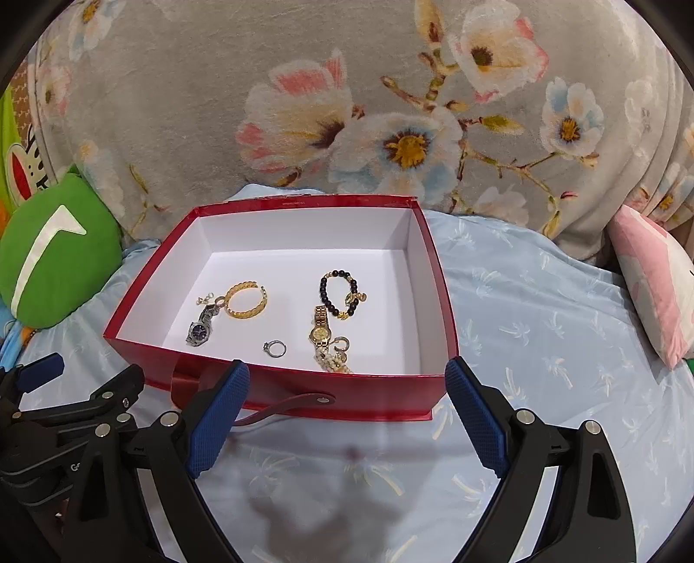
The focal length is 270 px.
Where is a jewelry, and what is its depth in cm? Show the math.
Position in the image: (352, 298)
Opposite edges: (324, 304), (356, 282)
Size in pixels = √((356 - 324)² + (304 - 282)²) = 39 px
Actual size ≈ 5.0 cm
Depth = focal length · actual size / size in pixels = 270 · 5.0 / 39 = 34.6 cm
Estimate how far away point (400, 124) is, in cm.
33.1
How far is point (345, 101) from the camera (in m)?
0.305
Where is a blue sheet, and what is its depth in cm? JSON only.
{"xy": [550, 329], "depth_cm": 30.3}
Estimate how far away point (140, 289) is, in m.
0.244
